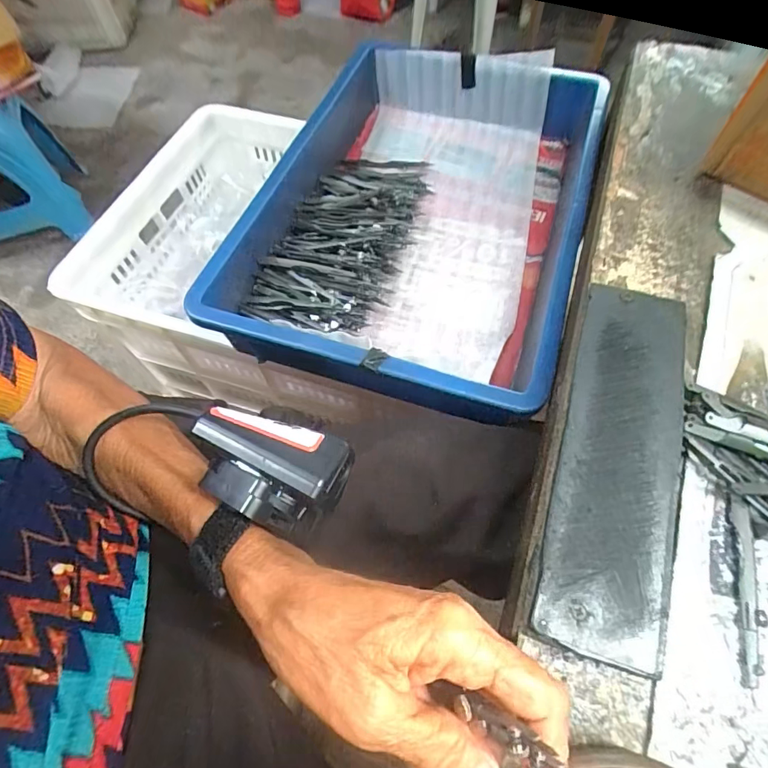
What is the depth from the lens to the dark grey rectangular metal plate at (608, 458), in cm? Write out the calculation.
Edges: (640, 292), (593, 659)
True size across the view: about 20.2 cm
Size in pixels = sqrt((640 - 593)^2 + (659 - 292)^2) = 370 px
Focal length: about 460 px
Depth = focal length * true size / size in pixels = 460 * 20.2 / 370 = 25.1 cm
